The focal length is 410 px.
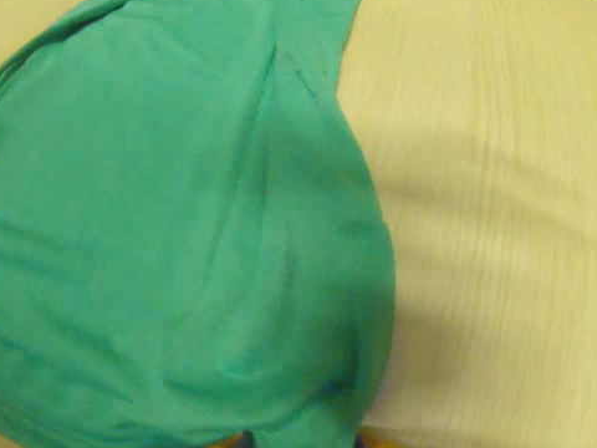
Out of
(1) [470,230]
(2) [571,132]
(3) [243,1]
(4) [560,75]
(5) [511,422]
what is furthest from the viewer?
(3) [243,1]

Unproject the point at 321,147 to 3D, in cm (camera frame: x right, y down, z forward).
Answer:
(1.0, -3.9, 17.3)

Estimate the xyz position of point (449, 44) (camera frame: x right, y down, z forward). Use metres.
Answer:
(0.094, -0.133, 0.218)

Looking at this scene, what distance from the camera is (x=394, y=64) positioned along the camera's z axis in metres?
0.209

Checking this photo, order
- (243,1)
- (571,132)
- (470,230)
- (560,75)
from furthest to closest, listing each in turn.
(243,1)
(560,75)
(571,132)
(470,230)

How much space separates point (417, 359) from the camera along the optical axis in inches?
5.42

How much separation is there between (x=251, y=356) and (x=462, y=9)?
295mm

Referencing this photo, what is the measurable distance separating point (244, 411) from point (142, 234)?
9.3 cm

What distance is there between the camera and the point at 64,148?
18.5 centimetres

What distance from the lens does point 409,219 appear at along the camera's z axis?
0.537 ft

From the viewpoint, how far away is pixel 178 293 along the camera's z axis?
15.2cm

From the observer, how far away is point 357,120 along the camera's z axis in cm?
19.0

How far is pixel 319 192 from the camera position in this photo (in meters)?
0.164

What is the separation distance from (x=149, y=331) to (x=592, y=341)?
190 mm

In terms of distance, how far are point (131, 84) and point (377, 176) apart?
0.151 meters

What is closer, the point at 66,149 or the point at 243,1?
the point at 66,149

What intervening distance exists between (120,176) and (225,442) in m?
0.140

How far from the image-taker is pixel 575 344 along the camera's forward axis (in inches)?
5.24

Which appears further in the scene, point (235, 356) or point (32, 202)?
point (32, 202)

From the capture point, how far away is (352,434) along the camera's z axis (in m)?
0.123

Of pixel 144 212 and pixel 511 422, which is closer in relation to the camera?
pixel 511 422

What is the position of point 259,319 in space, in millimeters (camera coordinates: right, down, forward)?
(-14, 39, 142)

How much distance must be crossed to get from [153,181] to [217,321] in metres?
0.079
